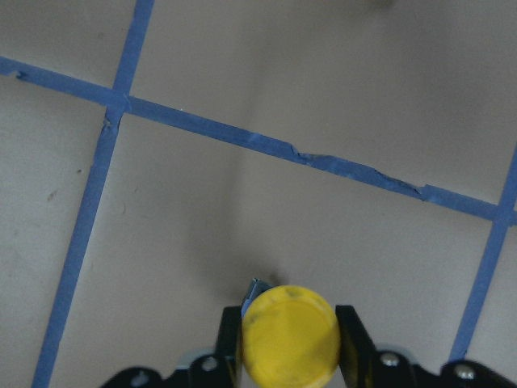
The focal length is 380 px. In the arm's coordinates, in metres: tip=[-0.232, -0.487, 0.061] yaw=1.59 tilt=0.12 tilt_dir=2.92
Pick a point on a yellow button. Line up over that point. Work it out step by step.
Yellow button: pixel (292, 341)
Spot straight below the gripper: (287, 329)
Offset right in the image ≈ 0.001 m
Offset up in the image ≈ -0.001 m
Image right, in the arm's axes = (cos(yaw), sin(yaw)) = (cos(1.59), sin(1.59)) = (-0.019, 1.000)
Image up, in the arm's axes = (-sin(yaw), cos(yaw)) = (-1.000, -0.019)
Move = offset right × image right + offset up × image up = 0.001 × (-0.019, 1.000) + (-0.001) × (-1.000, -0.019) = (0.001, 0.001) m
Goal = tip + move = (-0.232, -0.487) + (0.001, 0.001) = (-0.231, -0.486) m
Distance to move = √(0.001² + 0.001²) = 0.001 m
Lined up before the move (within 0.02 m)? 0.001 < 0.02, so yes
